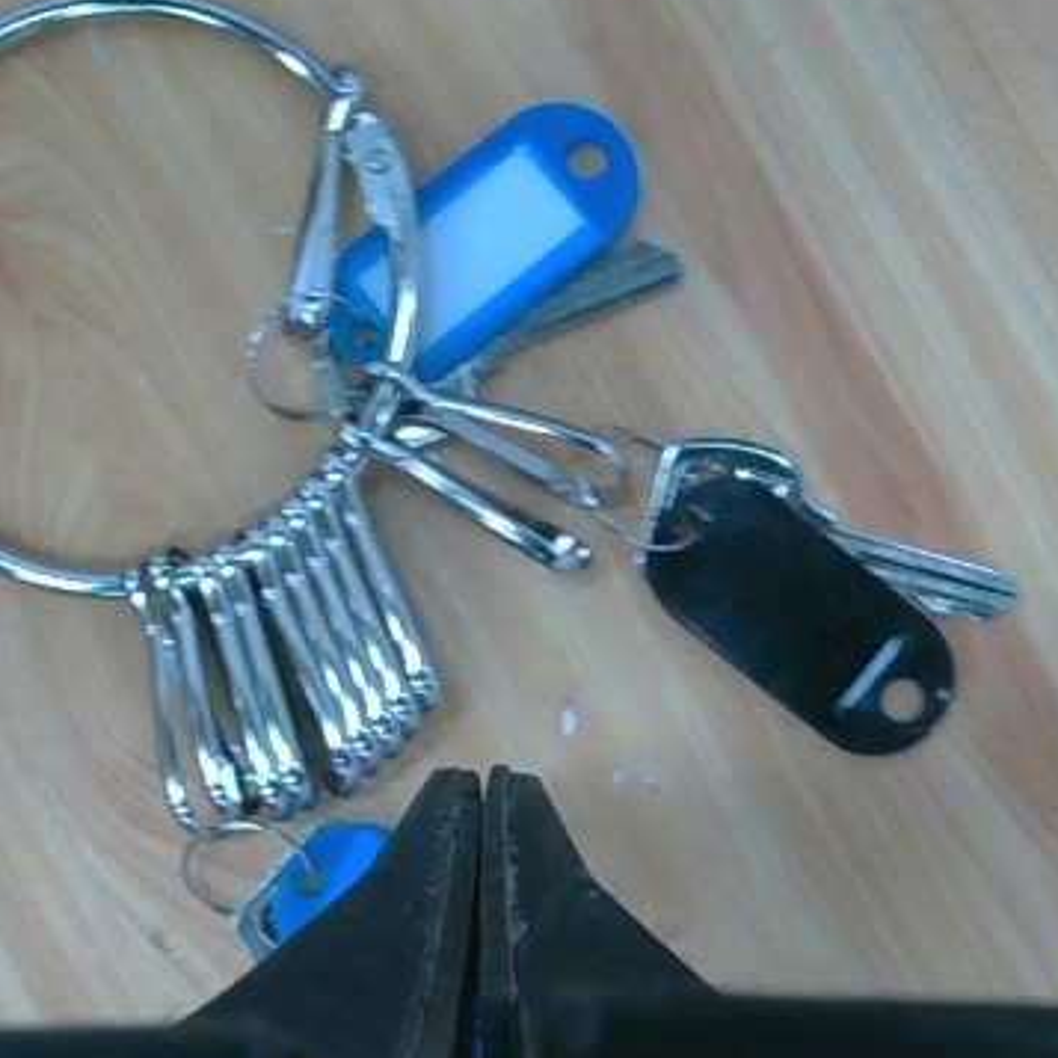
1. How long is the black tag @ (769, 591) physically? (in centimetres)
4.9
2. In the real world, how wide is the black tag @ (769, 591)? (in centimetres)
2.2
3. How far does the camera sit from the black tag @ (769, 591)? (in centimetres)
17.5
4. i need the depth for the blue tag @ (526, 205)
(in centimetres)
17.4
